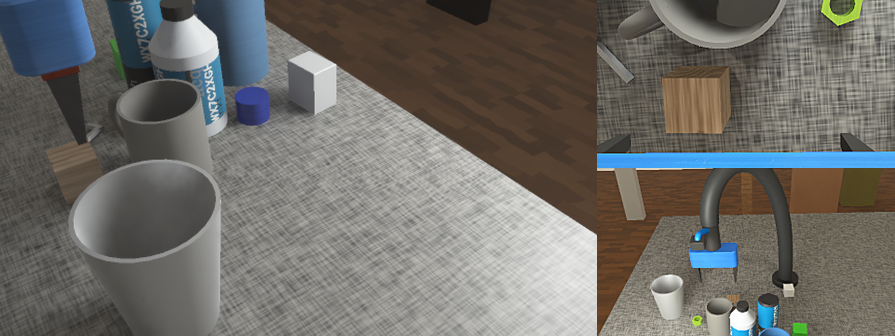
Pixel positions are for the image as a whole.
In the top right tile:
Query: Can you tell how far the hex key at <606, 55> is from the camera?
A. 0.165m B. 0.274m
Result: B.
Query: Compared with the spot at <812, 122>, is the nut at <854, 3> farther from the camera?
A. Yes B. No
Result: B.
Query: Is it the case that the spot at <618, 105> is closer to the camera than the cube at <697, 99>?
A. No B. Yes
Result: A.
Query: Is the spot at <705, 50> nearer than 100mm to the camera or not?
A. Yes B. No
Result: B.
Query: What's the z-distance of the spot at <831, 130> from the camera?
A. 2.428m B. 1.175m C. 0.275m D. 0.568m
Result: C.
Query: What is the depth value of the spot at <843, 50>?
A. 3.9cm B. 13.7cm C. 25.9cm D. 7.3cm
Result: C.
